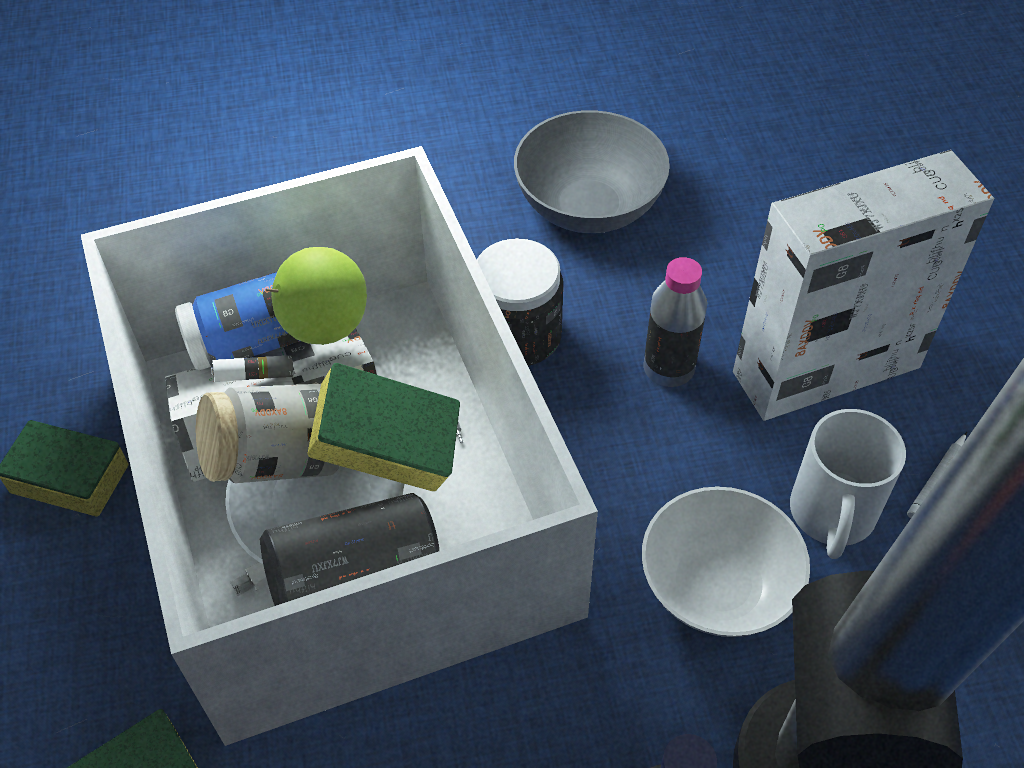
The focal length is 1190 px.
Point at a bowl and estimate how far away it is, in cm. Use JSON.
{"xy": [725, 561], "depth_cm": 99.1}
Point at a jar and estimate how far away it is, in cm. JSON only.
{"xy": [527, 294], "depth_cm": 104.7}
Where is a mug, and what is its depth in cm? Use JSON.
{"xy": [853, 459], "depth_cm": 102.0}
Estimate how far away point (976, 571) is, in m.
0.562
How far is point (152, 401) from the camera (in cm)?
107.1
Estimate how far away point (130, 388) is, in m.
0.921
